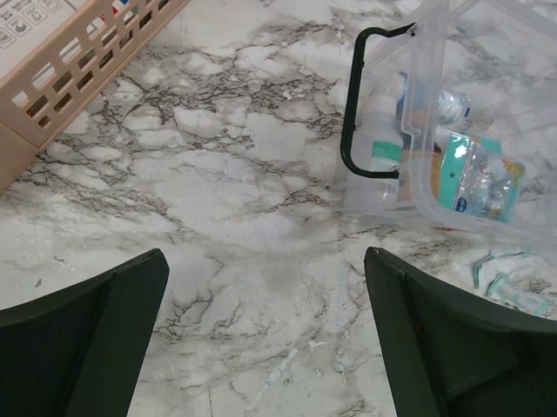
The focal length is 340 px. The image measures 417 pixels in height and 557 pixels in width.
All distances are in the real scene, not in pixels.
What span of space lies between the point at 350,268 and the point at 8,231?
26.7 centimetres

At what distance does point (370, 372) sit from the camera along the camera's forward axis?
1.047ft

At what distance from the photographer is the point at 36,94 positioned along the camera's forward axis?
186mm

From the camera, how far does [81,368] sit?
8.5 centimetres

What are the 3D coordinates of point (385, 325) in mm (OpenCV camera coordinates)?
(37, 41, 123)

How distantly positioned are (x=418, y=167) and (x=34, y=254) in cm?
25.8

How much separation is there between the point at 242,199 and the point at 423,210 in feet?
0.470

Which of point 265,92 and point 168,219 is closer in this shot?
point 168,219

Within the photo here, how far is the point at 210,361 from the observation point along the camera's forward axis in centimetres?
26.9

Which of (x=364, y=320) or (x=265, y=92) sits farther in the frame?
(x=364, y=320)

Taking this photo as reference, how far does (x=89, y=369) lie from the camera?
0.088 m

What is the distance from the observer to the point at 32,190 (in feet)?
0.766

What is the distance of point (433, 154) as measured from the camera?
0.301m

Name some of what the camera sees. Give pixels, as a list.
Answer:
- kit [434,130]

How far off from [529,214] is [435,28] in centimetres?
30.5

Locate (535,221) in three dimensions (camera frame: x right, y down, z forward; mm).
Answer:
(308, 11, 410)

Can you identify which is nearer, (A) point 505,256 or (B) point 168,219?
(B) point 168,219

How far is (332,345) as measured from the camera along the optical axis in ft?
1.007
